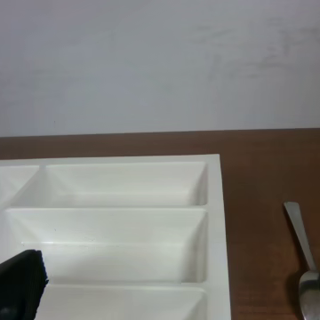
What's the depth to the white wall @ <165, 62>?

around 56.5 cm

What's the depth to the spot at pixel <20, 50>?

around 59.7 cm

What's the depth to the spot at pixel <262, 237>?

around 33.0 cm

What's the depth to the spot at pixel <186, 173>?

around 41.1 cm

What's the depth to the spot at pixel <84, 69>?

around 59.8 cm

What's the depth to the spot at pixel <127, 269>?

around 31.1 cm

